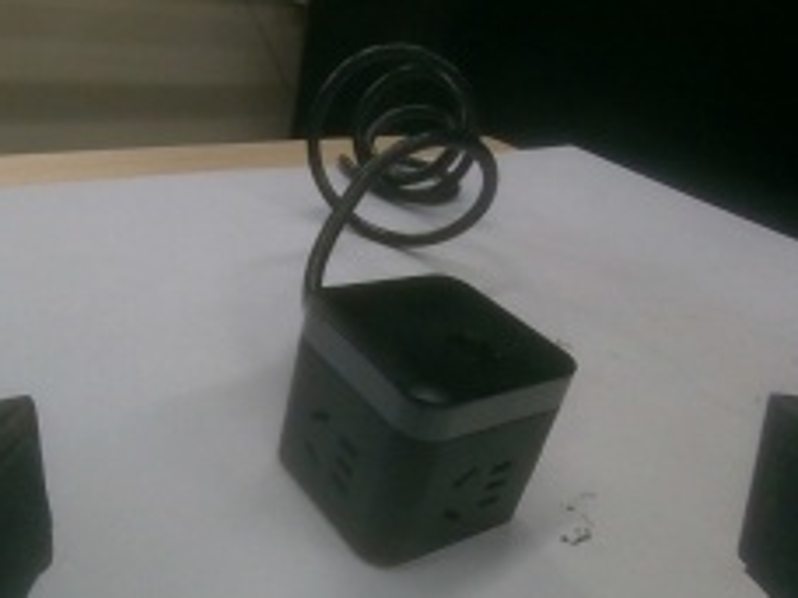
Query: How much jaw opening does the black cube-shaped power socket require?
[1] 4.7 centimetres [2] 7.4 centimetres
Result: [2] 7.4 centimetres
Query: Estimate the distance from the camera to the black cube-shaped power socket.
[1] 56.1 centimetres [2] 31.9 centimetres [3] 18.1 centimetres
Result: [3] 18.1 centimetres
